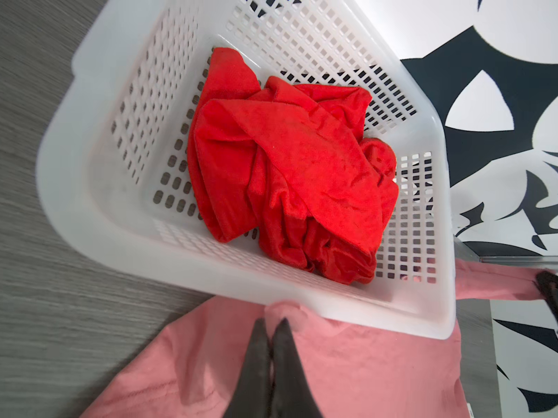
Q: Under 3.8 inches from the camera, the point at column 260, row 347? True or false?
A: true
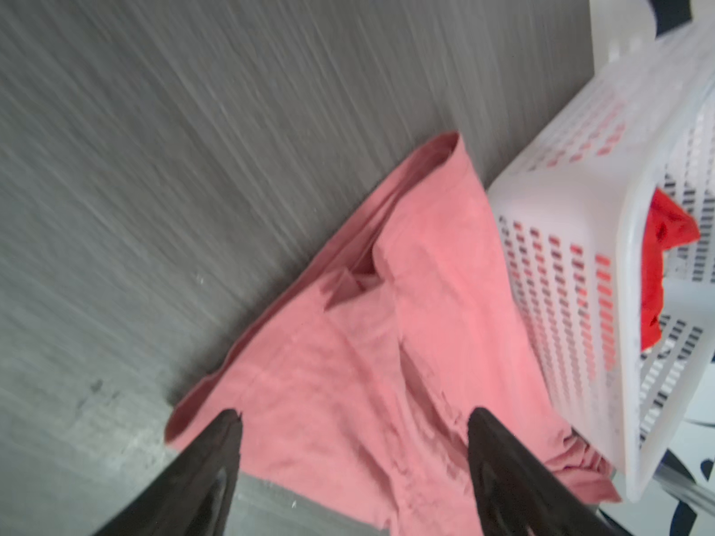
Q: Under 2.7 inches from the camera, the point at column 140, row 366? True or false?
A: false
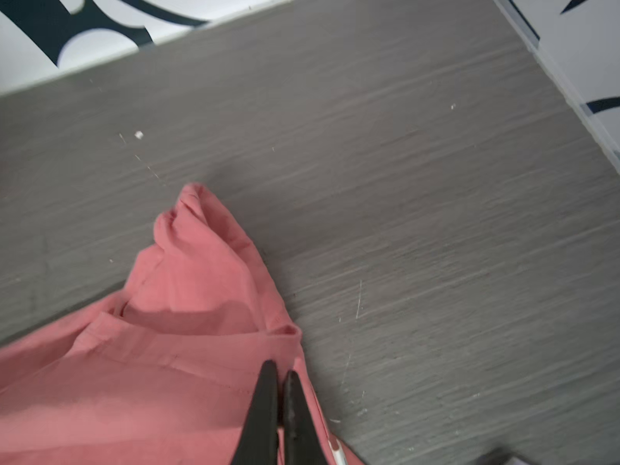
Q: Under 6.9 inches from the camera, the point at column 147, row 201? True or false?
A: false
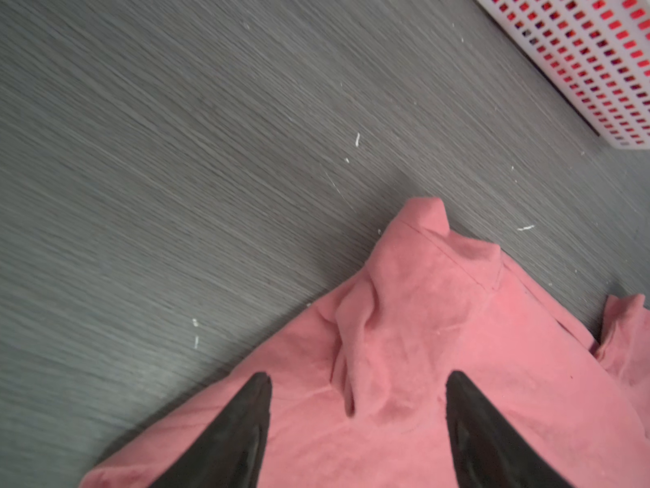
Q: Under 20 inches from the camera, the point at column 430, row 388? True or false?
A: true
